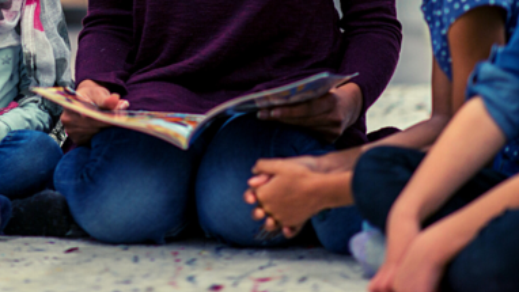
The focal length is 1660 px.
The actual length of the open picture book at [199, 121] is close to 0.4 metres.
